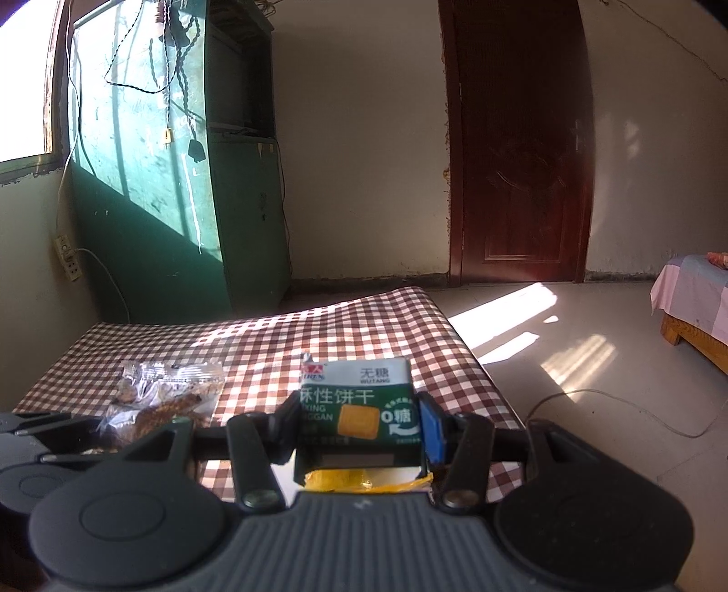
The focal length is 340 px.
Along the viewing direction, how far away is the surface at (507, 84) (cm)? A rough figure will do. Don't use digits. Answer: one hundred thirty-two centimetres
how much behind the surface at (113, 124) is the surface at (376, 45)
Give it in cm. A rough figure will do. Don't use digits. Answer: fifty-five centimetres
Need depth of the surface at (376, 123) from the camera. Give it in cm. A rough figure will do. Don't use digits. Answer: one hundred forty-four centimetres
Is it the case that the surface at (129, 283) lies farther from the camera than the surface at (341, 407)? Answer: yes
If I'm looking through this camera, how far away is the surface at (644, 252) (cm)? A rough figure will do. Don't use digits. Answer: one hundred seventy-six centimetres
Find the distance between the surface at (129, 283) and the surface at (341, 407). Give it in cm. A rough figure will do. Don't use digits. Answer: one hundred fourteen centimetres
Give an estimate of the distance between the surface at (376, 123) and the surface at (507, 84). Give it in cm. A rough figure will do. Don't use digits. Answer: seventy-four centimetres
